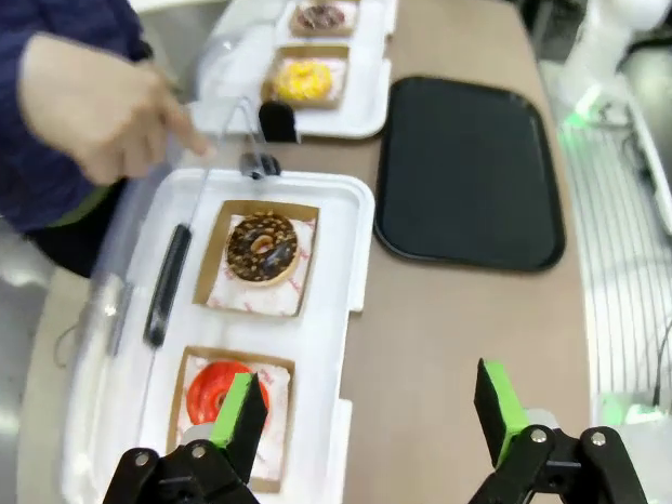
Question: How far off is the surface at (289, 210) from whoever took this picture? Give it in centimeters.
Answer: 49.5 cm.

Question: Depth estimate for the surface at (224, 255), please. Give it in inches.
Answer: 19.0 in.

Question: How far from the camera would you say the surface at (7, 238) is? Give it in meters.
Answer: 1.526 m.

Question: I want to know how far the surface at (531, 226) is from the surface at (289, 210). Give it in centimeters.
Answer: 32.9 cm.

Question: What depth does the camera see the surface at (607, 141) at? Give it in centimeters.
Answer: 71.9 cm.

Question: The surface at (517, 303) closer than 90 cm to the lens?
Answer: Yes.

